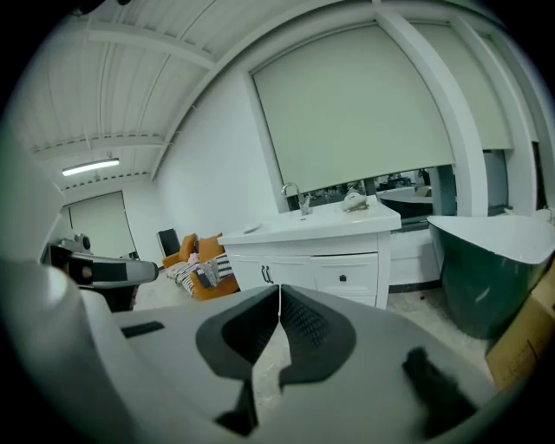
Query: Compute the depth of the drawers located at (343, 278) in camera coordinates.
(A) 54 centimetres
(B) 111 centimetres
(C) 229 centimetres
(D) 26 centimetres
Result: A
Query: Estimate the distance from the camera to the point at (199, 173).
(A) 275 centimetres
(B) 172 centimetres
(C) 68 centimetres
(D) 108 centimetres
Result: B
Query: Work out how far the point at (373, 247) is from the drawers located at (343, 278).
(A) 20 centimetres
(B) 12 centimetres
(C) 7 centimetres
Result: A
Query: how much further is the point at (290, 212) than the point at (373, 247) from the cam
(A) 27 centimetres
(B) 43 centimetres
(C) 70 centimetres
Result: C
Query: How far is the point at (216, 142) from me, looking through this camera?
(A) 211 centimetres
(B) 141 centimetres
Result: B
Query: By what amount is the point at (186, 183) deeper than the point at (218, 197)?
(A) 43 centimetres
(B) 22 centimetres
Result: A
